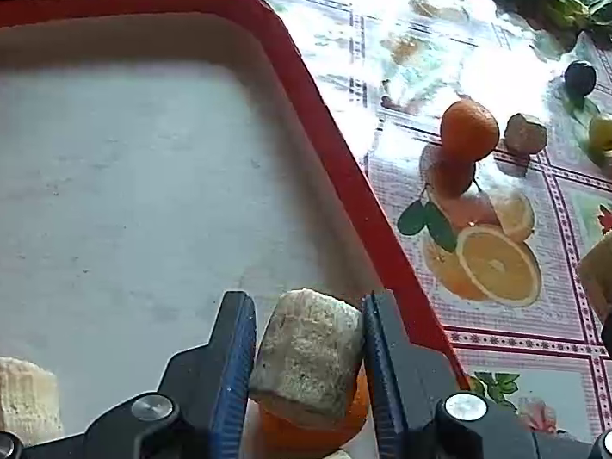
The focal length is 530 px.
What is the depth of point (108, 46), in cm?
27.2
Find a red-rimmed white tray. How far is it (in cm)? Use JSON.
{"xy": [71, 174], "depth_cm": 21.7}
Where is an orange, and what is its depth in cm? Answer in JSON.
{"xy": [468, 127], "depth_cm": 27.3}
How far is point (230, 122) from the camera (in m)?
0.262
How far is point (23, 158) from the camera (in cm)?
21.5
